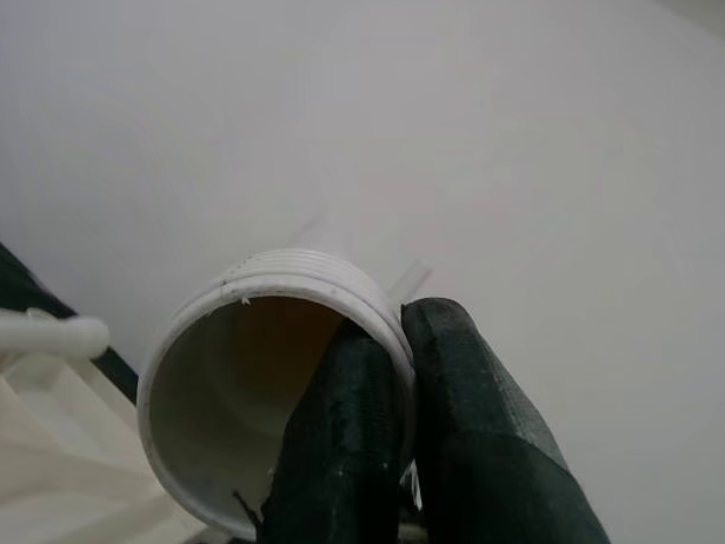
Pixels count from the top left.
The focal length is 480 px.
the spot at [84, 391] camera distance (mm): 557
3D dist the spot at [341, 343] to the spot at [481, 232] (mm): 574
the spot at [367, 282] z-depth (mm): 91
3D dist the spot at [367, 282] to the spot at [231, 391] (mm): 38
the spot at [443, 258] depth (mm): 640
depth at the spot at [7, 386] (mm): 492
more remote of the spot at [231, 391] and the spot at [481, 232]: spot at [481, 232]
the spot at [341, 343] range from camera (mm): 73
